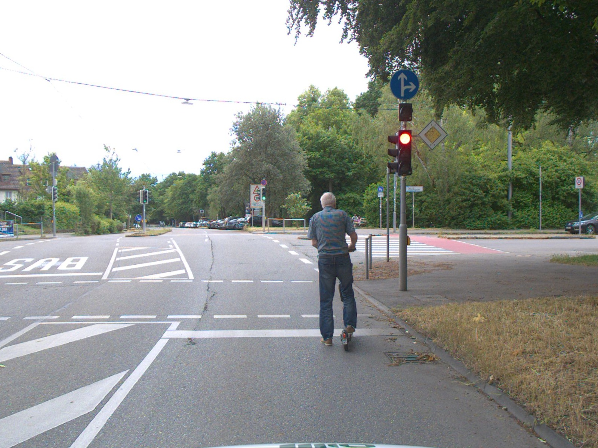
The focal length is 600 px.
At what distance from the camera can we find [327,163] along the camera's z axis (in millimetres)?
60966

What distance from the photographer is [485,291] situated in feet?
38.0

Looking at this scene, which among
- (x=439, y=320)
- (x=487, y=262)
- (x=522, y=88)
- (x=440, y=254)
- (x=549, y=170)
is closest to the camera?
(x=439, y=320)

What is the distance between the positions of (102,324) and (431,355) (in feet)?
15.3

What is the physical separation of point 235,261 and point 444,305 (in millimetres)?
11096

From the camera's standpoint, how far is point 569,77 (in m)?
16.3

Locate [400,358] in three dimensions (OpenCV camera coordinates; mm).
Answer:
(1143, 1447, 6808)

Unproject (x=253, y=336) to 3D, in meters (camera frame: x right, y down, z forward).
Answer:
(-0.59, 1.40, 7.82)

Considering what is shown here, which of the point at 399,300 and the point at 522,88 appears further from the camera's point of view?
the point at 522,88

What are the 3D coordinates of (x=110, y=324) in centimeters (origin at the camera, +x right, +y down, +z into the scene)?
(-268, 137, 860)

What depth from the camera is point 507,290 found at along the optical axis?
38.4 feet

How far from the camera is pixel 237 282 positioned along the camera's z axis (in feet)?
45.5

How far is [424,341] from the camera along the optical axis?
7580mm

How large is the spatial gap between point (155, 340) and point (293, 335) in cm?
177

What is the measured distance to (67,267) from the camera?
57.1 ft

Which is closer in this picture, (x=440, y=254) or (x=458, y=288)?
(x=458, y=288)

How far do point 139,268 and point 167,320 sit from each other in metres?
8.29

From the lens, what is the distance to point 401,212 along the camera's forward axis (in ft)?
144

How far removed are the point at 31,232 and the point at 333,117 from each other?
39.6 m

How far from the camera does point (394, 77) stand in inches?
473

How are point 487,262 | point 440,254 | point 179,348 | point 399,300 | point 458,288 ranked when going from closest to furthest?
point 179,348 < point 399,300 < point 458,288 < point 487,262 < point 440,254

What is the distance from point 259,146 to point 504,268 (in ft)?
122

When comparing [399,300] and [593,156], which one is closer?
[399,300]
